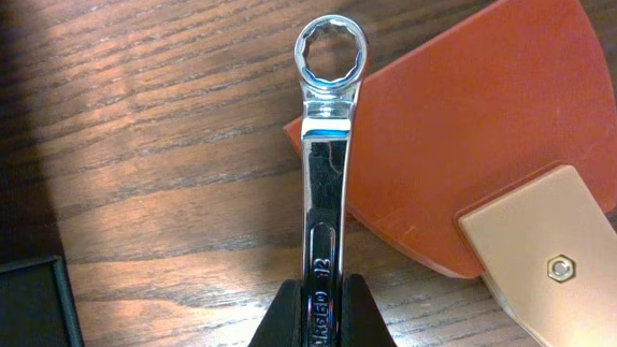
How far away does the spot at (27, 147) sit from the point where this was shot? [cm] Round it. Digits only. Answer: 14
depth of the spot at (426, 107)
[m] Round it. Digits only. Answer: 0.11
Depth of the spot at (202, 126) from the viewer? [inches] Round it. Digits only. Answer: 5
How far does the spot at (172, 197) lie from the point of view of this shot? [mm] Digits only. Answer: 130
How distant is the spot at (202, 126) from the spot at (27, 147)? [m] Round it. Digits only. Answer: 0.08
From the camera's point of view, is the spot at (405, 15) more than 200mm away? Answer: no
